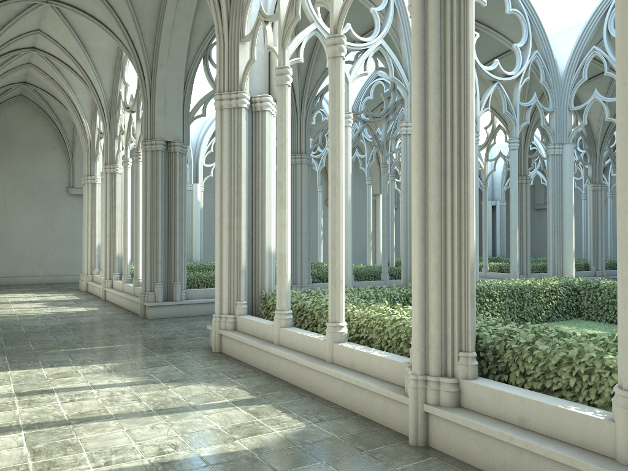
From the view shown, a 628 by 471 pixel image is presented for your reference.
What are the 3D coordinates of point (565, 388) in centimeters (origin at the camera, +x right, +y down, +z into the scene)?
(197, 120, 425)

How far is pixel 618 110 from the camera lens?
136 inches

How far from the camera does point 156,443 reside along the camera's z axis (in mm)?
4635

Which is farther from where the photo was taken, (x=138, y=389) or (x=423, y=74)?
(x=138, y=389)

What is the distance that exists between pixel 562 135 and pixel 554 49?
2782mm

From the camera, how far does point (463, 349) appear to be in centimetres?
452

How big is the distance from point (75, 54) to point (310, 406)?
14047mm

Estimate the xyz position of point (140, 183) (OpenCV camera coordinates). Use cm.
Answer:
(-449, -134, 1409)

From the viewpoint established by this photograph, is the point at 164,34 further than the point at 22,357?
Yes

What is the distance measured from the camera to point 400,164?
25.2 metres

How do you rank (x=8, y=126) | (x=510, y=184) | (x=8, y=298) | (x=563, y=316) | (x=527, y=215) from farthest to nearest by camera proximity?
1. (x=8, y=126)
2. (x=527, y=215)
3. (x=8, y=298)
4. (x=510, y=184)
5. (x=563, y=316)

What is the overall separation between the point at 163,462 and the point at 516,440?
8.65 ft

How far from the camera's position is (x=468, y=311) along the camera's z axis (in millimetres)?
4506

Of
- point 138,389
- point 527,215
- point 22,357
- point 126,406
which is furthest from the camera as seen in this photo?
point 527,215

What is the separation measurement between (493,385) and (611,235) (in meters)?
24.4

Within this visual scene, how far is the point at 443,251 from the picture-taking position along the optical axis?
15.0ft

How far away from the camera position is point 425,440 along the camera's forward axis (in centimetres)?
457

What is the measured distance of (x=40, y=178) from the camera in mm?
22733

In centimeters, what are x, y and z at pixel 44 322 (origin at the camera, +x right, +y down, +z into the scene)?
(-576, 187, 1161)

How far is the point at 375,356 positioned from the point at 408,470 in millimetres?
1479

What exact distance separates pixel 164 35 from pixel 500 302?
9.14m

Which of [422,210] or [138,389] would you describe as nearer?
[422,210]

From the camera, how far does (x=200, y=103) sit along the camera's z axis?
1329 centimetres
